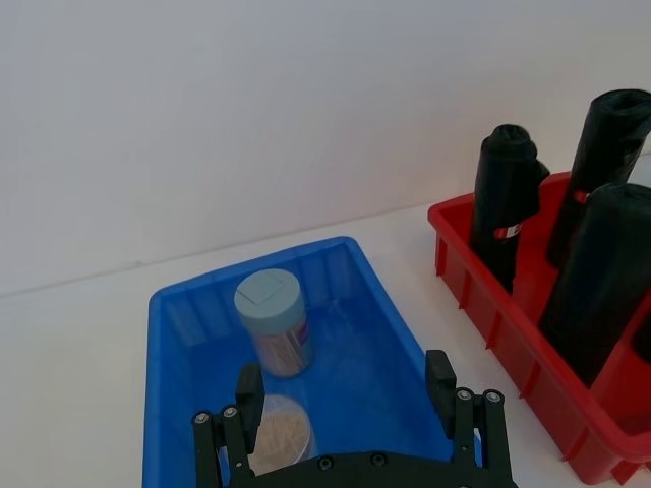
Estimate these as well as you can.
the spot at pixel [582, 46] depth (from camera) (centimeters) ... 42.0
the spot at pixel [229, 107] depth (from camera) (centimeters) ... 37.7
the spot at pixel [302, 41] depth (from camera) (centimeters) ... 35.7
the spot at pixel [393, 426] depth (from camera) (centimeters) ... 28.7
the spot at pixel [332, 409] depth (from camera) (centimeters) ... 30.3
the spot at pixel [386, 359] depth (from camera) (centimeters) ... 31.6
